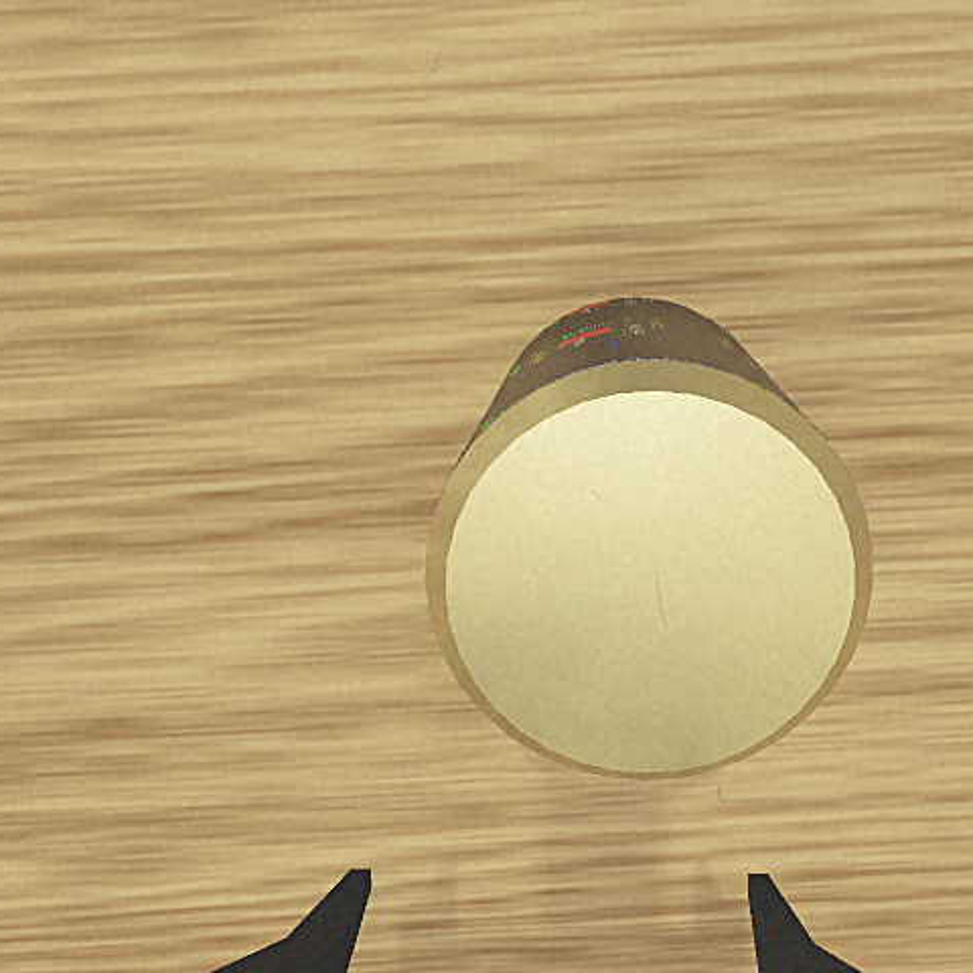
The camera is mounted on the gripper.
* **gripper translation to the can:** Right 1.5 centimeters, then up 6.3 centimeters, then back 0.2 centimeters.
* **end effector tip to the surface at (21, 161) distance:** 21.4 centimeters.
